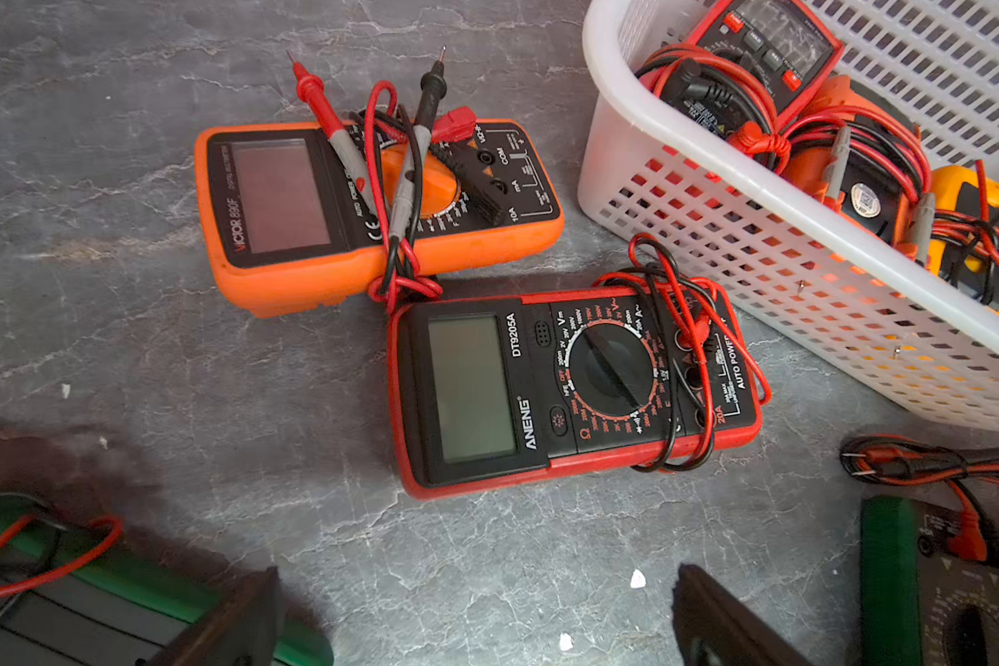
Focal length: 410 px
For a vector drawn from the red multimeter at [556, 387] to the orange multimeter at [287, 248] in image coordinates, does its horizontal component point left or right?
left
In a Cartesian frame with y pointing up over the image, would subtracting the y of the red multimeter at [556, 387] from the y of the orange multimeter at [287, 248] give a negative or positive number?
positive
